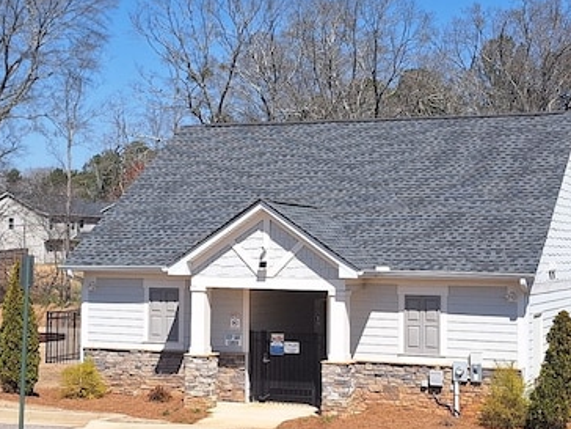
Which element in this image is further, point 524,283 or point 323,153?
point 323,153

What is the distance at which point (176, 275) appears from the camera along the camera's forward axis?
23.4 meters

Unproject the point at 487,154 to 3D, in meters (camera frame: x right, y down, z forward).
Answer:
(4.74, -1.40, 25.62)

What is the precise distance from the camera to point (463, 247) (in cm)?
2215

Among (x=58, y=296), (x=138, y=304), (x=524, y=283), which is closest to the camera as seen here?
(x=524, y=283)

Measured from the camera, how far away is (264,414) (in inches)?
867

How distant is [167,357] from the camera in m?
24.3

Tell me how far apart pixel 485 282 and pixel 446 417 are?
2.73m

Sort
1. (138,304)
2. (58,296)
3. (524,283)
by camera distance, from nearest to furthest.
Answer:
(524,283) < (138,304) < (58,296)

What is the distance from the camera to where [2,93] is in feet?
154

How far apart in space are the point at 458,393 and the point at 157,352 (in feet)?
22.8

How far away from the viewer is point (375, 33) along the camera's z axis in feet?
187

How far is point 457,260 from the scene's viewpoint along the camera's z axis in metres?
21.8

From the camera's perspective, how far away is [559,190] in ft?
77.0

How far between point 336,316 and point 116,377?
5.83 meters

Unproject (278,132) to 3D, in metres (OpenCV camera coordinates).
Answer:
(-0.19, -2.18, 29.10)

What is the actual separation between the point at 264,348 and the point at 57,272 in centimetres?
3488

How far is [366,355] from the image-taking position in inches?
879

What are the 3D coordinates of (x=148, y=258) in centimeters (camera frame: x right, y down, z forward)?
(-305, 98, 2436)

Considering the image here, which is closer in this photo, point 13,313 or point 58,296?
point 13,313

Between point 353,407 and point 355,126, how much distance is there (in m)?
9.10

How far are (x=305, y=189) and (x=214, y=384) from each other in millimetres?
5458

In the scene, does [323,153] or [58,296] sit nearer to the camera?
[323,153]
